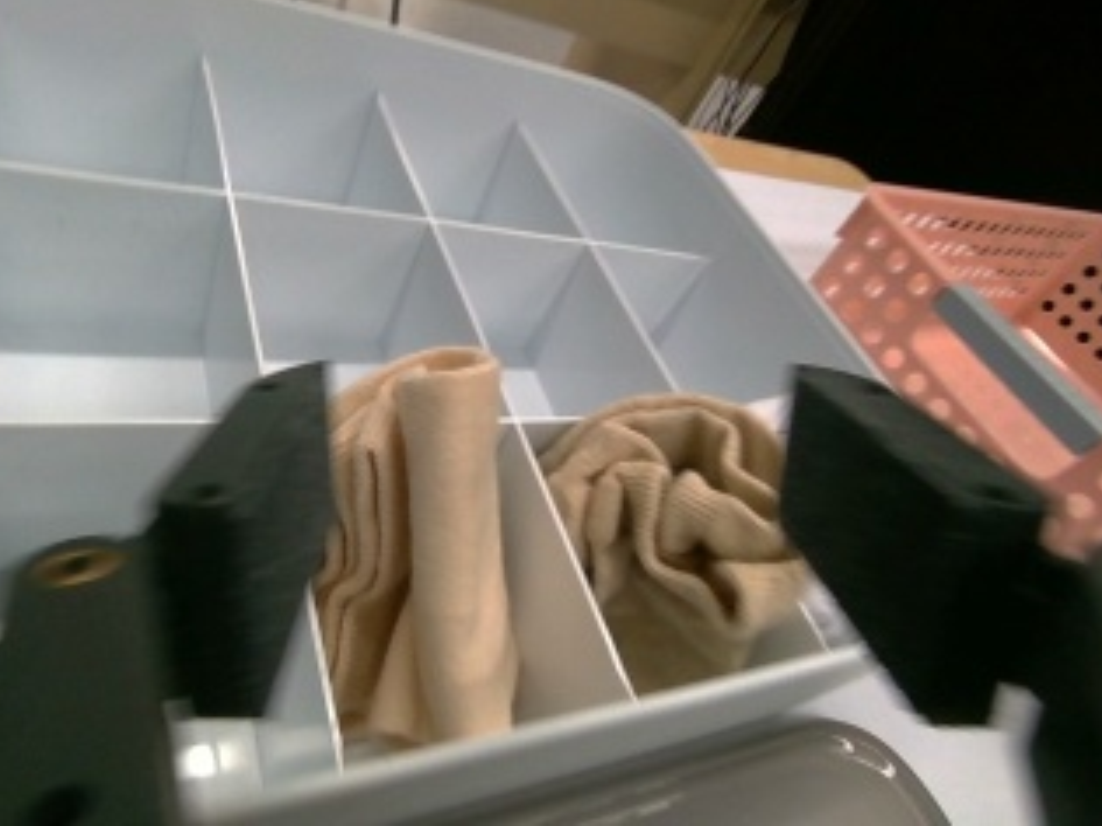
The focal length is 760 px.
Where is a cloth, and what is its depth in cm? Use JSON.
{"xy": [666, 467], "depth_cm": 18.3}
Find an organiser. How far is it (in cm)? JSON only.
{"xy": [113, 197], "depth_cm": 19.8}
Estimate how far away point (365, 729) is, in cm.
17.6
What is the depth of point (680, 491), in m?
0.18
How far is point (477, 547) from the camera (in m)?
0.15
